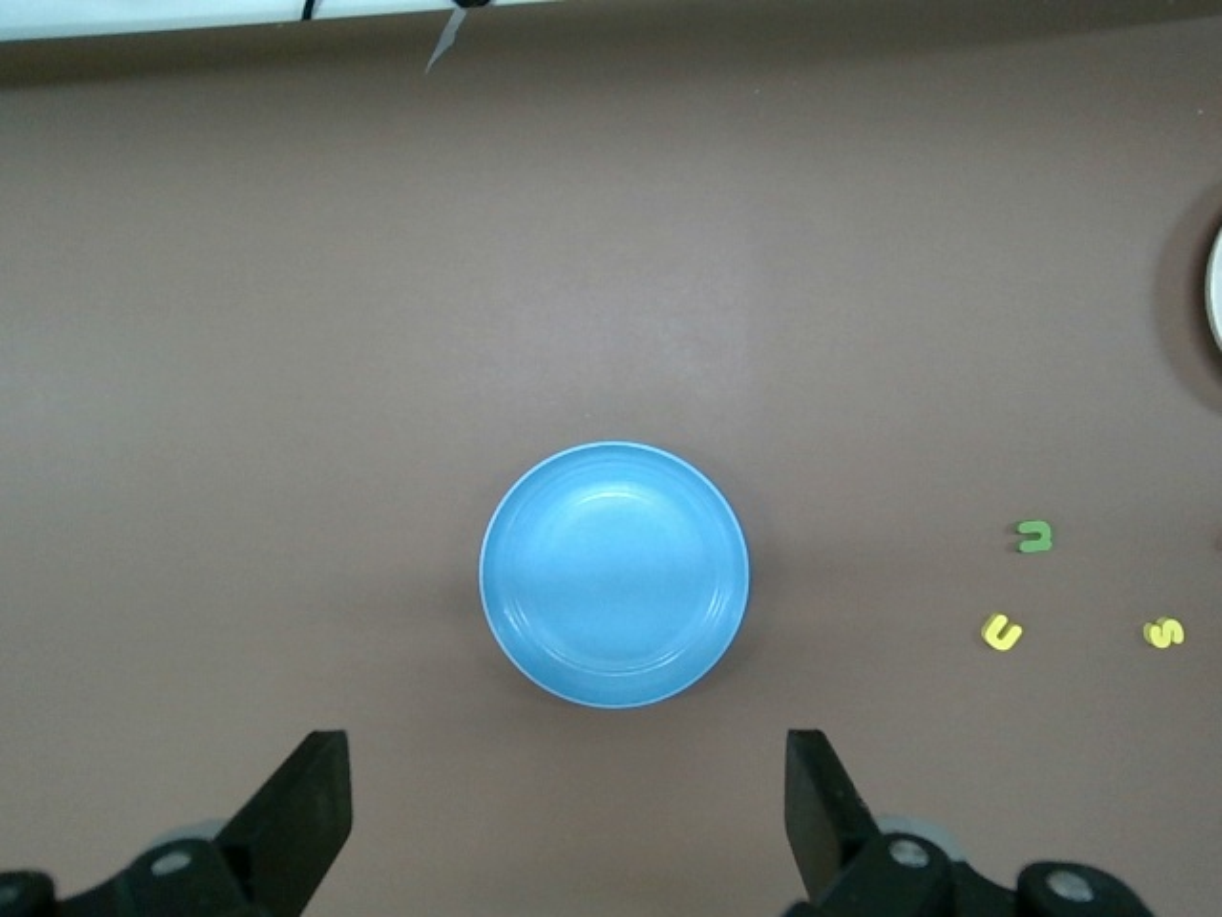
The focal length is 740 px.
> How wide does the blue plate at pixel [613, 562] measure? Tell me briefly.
roughly 19.7 centimetres
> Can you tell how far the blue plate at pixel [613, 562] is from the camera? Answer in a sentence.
I'd estimate 56.2 centimetres.
